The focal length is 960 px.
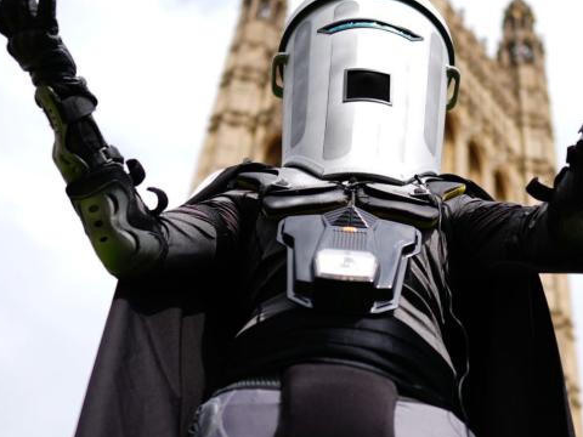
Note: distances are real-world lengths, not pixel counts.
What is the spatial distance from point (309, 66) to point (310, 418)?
1.31 metres

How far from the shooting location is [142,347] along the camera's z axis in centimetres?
257

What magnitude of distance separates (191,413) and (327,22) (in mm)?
1321

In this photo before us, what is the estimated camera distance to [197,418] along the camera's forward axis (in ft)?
8.00

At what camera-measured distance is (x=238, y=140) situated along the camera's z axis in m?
31.5

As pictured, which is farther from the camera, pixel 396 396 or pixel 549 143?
pixel 549 143

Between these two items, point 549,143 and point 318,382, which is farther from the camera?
point 549,143

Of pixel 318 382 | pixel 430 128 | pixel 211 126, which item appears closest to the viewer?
pixel 318 382

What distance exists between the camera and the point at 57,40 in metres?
2.50

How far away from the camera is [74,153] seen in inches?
99.5

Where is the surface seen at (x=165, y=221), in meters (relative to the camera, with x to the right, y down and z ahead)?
(-0.34, 0.01, 2.71)

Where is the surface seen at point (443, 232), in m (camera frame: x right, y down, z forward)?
(0.46, 0.04, 2.84)

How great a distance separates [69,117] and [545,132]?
36.1 meters

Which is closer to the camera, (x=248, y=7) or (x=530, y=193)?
(x=530, y=193)

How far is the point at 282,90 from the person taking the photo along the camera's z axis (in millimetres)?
3307

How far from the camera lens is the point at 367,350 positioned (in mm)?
2380

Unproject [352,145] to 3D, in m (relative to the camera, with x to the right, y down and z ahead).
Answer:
(0.19, -0.22, 2.88)

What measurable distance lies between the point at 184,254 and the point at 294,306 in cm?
40

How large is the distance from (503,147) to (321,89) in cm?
3338

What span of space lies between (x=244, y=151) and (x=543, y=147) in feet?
40.8

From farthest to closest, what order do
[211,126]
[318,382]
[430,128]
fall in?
1. [211,126]
2. [430,128]
3. [318,382]

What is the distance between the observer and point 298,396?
2.25m

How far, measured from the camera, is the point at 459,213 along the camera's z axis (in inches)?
113
